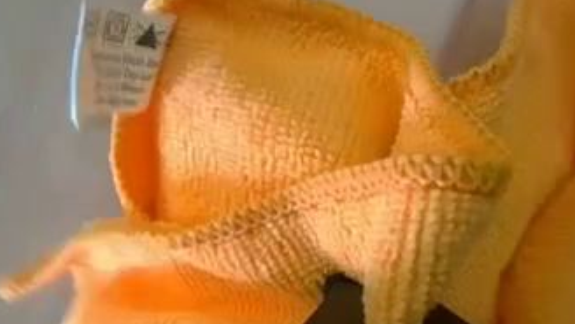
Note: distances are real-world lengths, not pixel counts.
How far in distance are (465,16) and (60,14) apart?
0.373 feet

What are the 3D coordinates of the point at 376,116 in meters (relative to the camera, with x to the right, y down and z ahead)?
(0.018, -0.009, 0.117)

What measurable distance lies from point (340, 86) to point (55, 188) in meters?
0.09

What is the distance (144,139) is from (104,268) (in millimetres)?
35

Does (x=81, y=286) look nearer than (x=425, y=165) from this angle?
No

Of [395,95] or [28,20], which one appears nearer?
[395,95]

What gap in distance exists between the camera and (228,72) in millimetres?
127

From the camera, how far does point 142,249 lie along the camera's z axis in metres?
0.13

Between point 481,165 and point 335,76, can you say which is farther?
point 335,76

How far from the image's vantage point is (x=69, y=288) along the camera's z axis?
0.16m

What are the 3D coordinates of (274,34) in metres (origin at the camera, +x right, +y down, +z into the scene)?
(-0.003, -0.028, 0.128)

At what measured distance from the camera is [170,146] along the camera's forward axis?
133 millimetres

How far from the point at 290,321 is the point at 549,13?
0.09 m

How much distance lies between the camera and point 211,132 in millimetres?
127

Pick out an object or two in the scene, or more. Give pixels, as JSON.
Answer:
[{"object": "small white care label", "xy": [114, 56]}]

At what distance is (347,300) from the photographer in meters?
0.09

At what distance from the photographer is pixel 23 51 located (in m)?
0.17

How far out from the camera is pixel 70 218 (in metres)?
0.17
